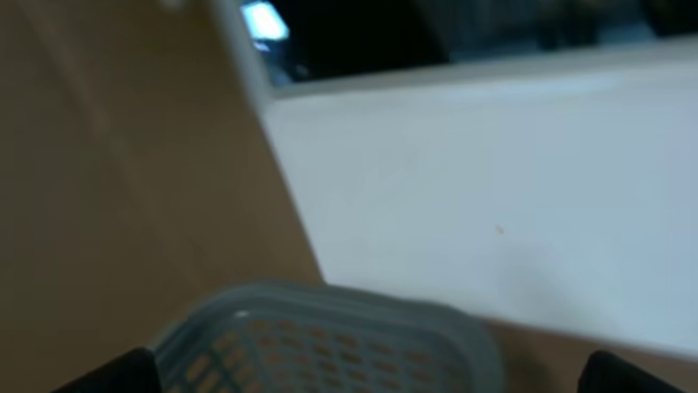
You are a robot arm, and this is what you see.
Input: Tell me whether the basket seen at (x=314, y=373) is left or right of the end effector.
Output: Left, I think.
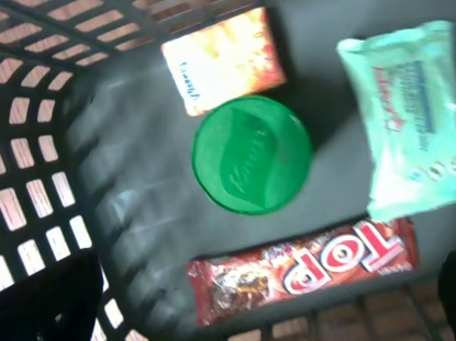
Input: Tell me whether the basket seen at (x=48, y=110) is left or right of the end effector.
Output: Left, I think.
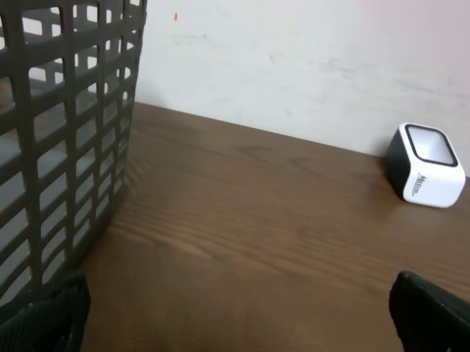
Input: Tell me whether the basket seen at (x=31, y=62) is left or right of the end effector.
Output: Left, I think.
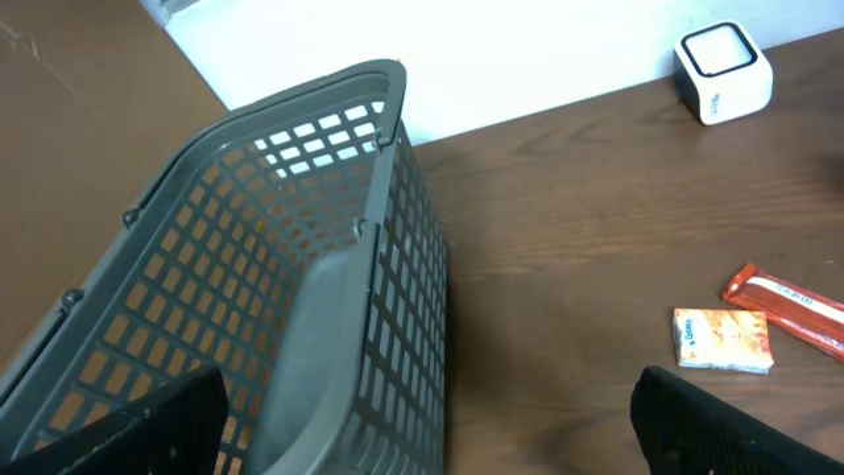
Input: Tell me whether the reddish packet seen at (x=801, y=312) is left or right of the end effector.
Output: Right, I think.
